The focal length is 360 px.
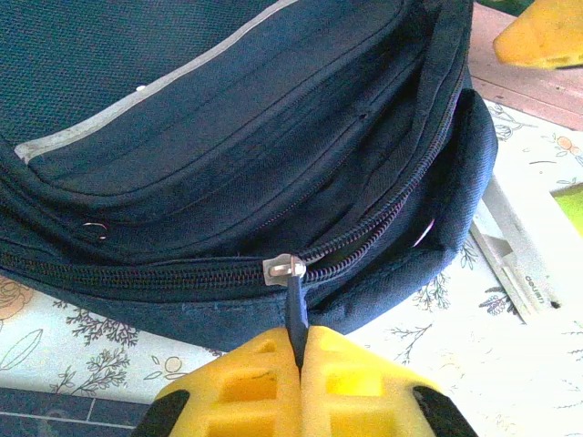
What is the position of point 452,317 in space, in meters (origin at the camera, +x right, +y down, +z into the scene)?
(0.086, 0.053, 0.191)

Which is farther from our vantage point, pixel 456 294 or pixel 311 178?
pixel 456 294

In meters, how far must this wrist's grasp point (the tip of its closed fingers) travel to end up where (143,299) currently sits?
0.06

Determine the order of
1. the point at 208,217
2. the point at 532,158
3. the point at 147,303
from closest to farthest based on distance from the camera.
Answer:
the point at 147,303, the point at 208,217, the point at 532,158

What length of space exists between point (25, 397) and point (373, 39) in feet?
0.80

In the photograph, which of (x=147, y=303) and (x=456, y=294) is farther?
(x=456, y=294)

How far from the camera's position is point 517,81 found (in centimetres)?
25.5

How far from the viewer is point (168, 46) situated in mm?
188

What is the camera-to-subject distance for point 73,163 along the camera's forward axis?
15.3 cm

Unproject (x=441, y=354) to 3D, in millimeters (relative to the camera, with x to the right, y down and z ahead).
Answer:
(76, 70, 182)

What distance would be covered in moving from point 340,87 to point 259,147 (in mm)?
59

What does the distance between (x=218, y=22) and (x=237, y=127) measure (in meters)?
0.08

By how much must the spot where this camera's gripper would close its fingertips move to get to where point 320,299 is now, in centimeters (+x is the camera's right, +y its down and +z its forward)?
(0.8, -0.2, 4.8)

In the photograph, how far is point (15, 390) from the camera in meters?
0.15

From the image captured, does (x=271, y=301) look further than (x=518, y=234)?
No

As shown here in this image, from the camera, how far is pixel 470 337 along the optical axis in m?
0.19

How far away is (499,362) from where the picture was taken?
0.602ft

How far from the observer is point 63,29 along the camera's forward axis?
17.6 cm

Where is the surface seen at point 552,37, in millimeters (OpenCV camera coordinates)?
(139, -98, 189)

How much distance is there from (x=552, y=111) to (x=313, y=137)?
207 mm

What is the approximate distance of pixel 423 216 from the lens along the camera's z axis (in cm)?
16.1

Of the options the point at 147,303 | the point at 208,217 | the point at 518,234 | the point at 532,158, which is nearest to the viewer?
the point at 147,303

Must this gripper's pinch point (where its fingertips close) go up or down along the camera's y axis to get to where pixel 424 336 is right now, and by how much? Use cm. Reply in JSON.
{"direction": "down", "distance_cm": 2.7}

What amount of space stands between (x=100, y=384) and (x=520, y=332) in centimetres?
21.4

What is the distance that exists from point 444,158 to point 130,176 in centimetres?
14.4

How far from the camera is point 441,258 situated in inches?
5.82

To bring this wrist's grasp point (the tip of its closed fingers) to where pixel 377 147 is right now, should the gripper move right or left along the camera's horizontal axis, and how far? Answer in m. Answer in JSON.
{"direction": "right", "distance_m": 0.039}
